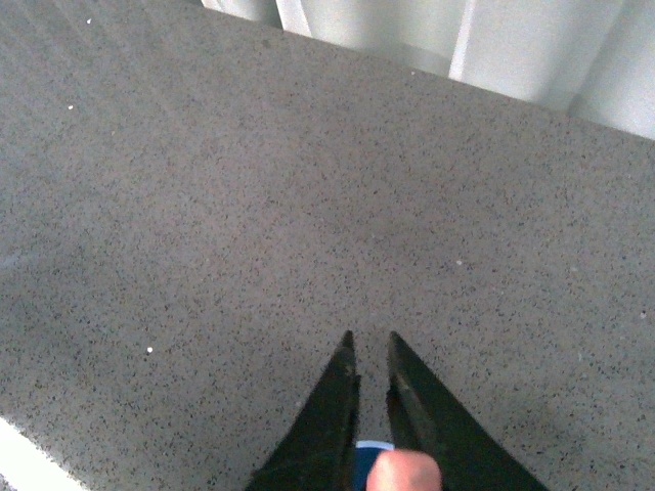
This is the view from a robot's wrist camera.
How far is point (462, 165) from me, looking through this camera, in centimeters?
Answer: 36.2
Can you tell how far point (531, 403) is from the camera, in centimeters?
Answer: 27.3
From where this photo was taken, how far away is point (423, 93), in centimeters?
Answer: 40.6
